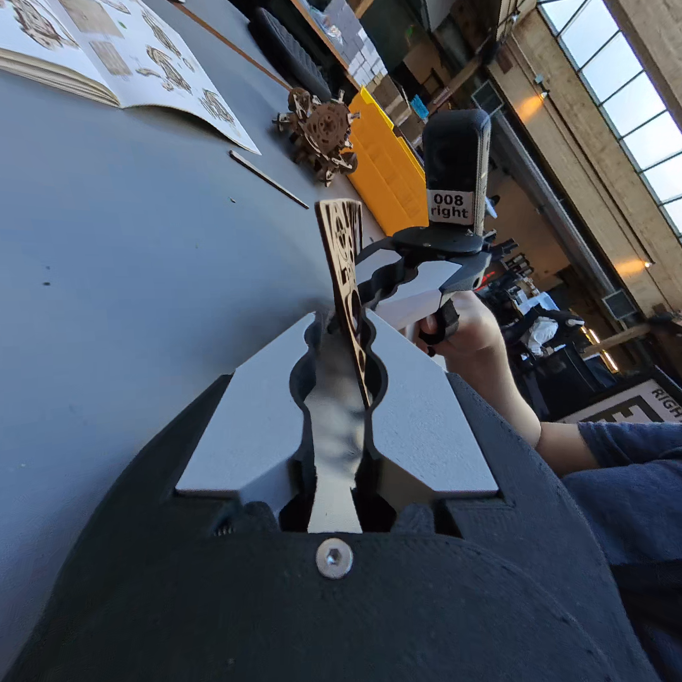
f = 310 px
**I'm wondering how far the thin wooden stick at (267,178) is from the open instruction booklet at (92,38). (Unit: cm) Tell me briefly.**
They're about 13.8cm apart.

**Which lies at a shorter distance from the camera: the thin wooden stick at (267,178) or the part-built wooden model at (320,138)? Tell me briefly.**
the thin wooden stick

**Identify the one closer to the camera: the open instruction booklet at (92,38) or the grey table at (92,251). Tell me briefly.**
It looks like the grey table is nearer.

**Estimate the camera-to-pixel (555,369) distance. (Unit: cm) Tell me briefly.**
213.3cm from the camera.

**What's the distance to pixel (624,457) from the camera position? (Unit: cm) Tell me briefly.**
It's roughly 30.7cm from the lens.

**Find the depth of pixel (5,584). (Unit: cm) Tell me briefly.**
Pixel (5,584) sits about 7.7cm away.

